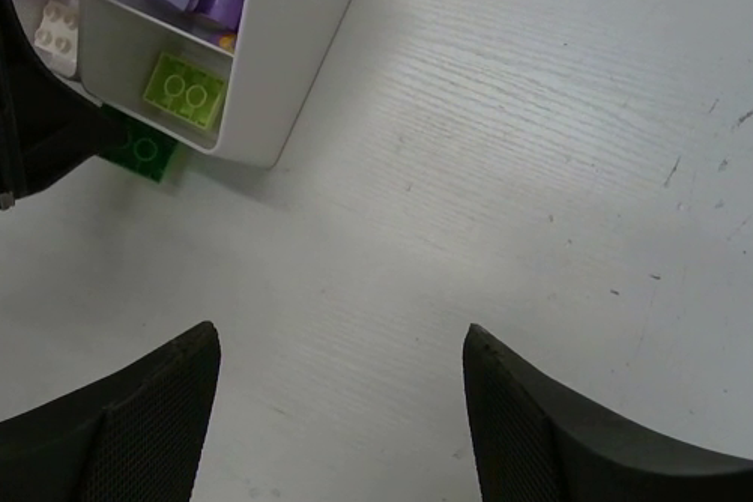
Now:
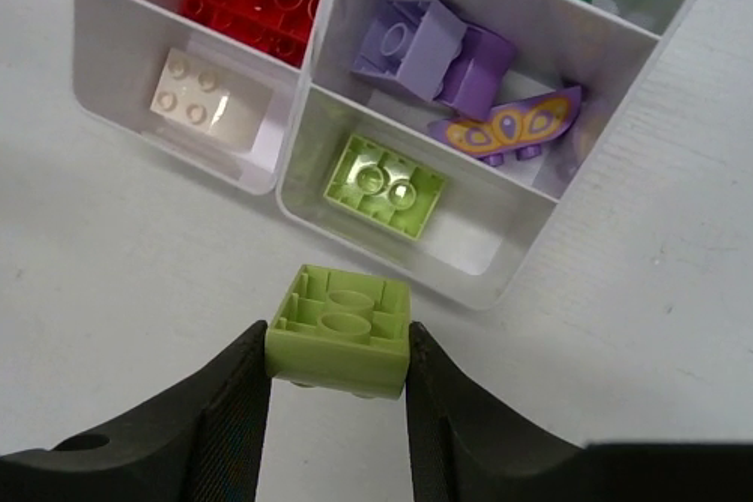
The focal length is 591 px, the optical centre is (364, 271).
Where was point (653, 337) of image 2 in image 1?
[396, 210]
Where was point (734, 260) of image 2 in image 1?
[454, 145]
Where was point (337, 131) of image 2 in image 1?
[149, 48]
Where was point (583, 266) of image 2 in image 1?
[343, 155]
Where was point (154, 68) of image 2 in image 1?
[36, 13]
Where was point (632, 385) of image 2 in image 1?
[382, 251]
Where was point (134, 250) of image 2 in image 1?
hidden
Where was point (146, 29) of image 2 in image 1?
out of view
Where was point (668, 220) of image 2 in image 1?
[404, 116]
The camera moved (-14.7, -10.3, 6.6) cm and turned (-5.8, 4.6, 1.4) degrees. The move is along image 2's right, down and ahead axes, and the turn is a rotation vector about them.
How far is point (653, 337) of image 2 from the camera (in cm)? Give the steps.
Same point in image 1: (396, 210)
Lens distortion: small
With the camera's turn undone = (396, 210) rotated by (5.8, -4.6, -1.4) degrees = (346, 149)
Parallax in x = 346 − 653 = -307 px
Pixels from centre = 346 − 364 = -18 px
Depth = (focal length × move right − pixels from centre × move ahead) ÷ parallax = (591 × (-14.7) − (-18) × 6.6) ÷ (-307) = (-8687.7 − (-118.8)) ÷ (-307) = -8568.9 ÷ (-307) = 27.9 cm
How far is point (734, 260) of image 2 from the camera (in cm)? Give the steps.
Same point in image 1: (454, 145)
Lens distortion: small
With the camera's turn undone = (454, 145) rotated by (5.8, -4.6, -1.4) degrees = (404, 81)
Parallax in x = 404 − 734 = -330 px
Pixels from centre = 404 − 364 = 40 px
Depth = (focal length × move right − pixels from centre × move ahead) ÷ parallax = (591 × (-14.7) − 40 × 6.6) ÷ (-330) = (-8687.7 − 264) ÷ (-330) = -8951.7 ÷ (-330) = 27.1 cm
